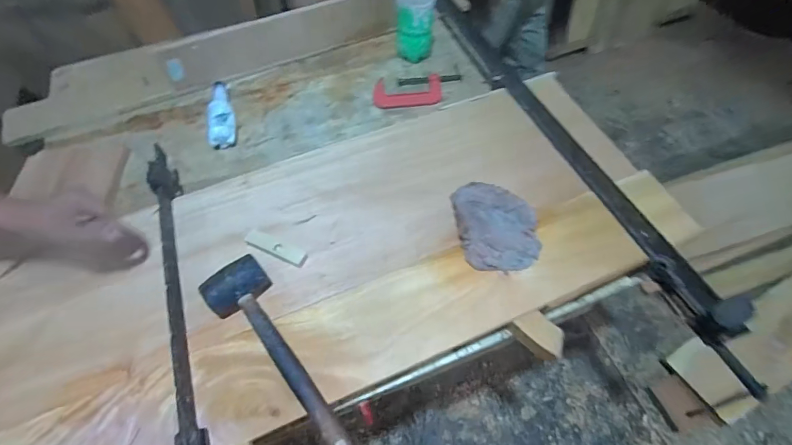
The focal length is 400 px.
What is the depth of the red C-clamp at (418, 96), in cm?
98.8
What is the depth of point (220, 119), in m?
0.91
